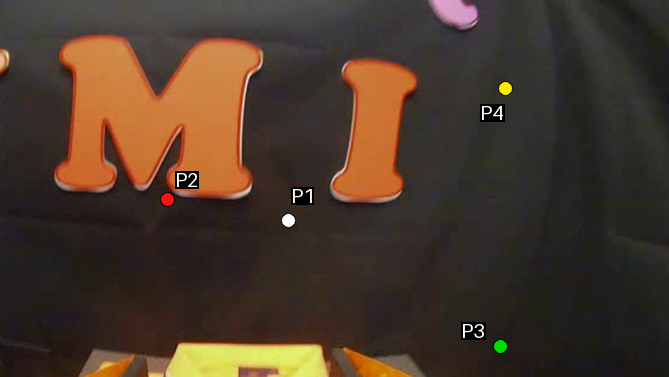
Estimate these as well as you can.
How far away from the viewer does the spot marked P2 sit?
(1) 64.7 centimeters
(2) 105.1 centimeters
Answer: 1
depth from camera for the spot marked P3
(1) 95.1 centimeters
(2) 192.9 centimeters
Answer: 1
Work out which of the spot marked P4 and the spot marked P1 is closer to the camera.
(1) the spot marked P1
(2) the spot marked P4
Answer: 1
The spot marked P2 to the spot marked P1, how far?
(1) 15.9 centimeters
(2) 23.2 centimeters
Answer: 2
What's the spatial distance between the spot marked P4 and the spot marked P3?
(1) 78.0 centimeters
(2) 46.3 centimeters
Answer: 1
